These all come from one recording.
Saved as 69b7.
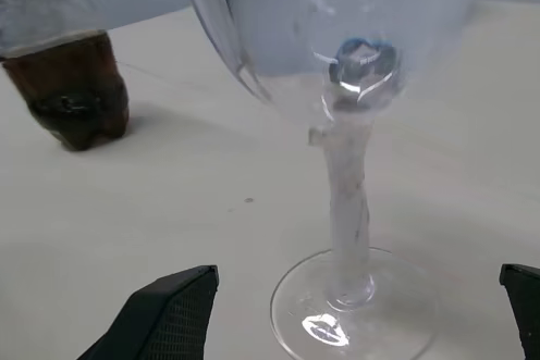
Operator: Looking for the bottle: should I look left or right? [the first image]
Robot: Left
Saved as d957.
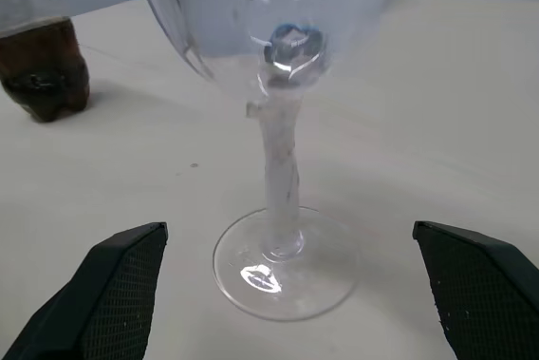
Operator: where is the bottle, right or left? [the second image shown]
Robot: Left
